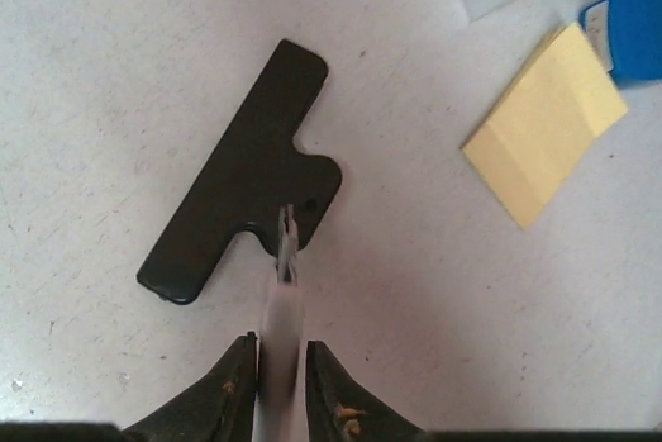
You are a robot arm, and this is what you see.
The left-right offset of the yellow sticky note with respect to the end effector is 12 cm right.
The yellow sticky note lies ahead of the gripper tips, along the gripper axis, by 12 cm.
